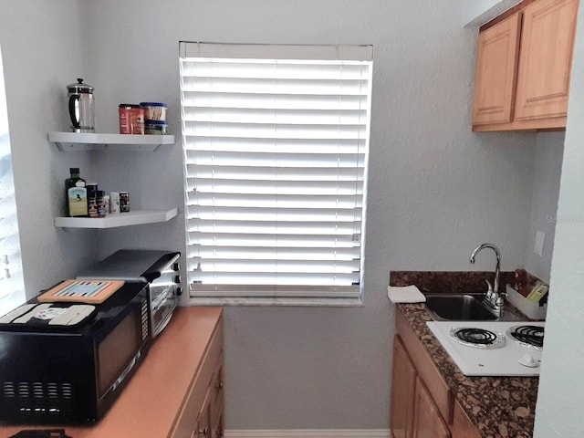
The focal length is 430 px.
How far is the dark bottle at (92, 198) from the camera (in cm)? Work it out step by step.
Edges: (91, 183), (92, 217)
Actual size ~ 15.5 cm
Size in the image = sqrt((92 - 91)**2 + (217 - 183)**2) = 34 px
Distance = focal length * actual size / size in the image = 430 * 15.5 / 34 = 196.0 cm
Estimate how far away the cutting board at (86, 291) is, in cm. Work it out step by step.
Edges: (37, 300), (124, 281)
Actual size ~ 33.0 cm
Size in the image = sqrt((124 - 37)**2 + (300 - 281)**2) = 89 px
Distance = focal length * actual size / size in the image = 430 * 33.0 / 89 = 159.4 cm
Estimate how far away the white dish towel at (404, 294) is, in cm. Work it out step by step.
Edges: (387, 296), (424, 294)
Actual size ~ 19.1 cm
Size in the image = sqrt((424 - 387)**2 + (296 - 294)**2) = 37 px
Distance = focal length * actual size / size in the image = 430 * 19.1 / 37 = 222.0 cm
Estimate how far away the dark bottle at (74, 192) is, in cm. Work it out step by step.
Edges: (75, 167), (77, 217)
Actual size ~ 22.2 cm
Size in the image = sqrt((77 - 75)**2 + (217 - 167)**2) = 50 px
Distance = focal length * actual size / size in the image = 430 * 22.2 / 50 = 190.9 cm
